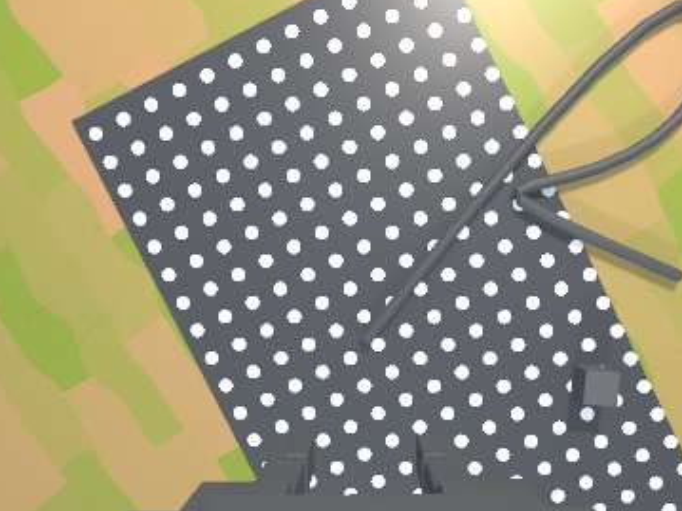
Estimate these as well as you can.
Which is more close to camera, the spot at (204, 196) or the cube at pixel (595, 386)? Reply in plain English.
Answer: I'd say the cube at pixel (595, 386).
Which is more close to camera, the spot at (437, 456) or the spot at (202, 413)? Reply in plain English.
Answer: I'd say the spot at (437, 456).
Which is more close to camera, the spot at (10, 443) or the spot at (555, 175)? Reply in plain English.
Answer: I'd say the spot at (555, 175).
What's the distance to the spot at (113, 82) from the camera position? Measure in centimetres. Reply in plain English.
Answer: Maybe 28.6 centimeters.
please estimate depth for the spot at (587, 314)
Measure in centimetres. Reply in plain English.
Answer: Close to 25.3 centimeters.
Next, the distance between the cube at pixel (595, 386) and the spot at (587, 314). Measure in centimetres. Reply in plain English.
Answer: About 4.1 centimeters apart.
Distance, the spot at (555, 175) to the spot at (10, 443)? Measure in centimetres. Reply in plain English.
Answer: 34.9 centimeters
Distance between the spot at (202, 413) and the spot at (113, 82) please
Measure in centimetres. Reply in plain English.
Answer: Straight line: 19.5 centimeters.
